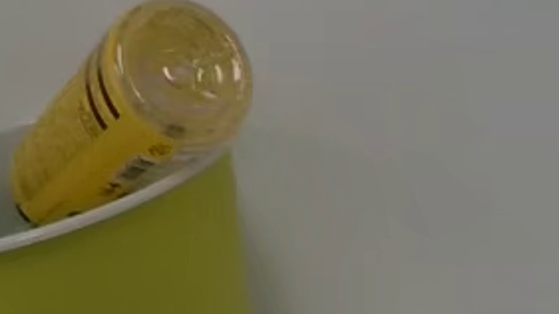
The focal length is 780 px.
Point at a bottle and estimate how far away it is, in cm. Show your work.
Location: (156, 86)
Edge pixels: (92, 51), (156, 177)
Size in pixels = sqrt((156 - 92)^2 + (177 - 51)^2) = 141 px
Physical size: about 5.6 cm
Distance from the camera = focal length * physical size / size in pixels = 780 * 5.6 / 141 = 31.0 cm
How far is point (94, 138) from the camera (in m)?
0.314
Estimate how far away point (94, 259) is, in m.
0.295
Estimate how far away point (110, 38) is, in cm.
29.7
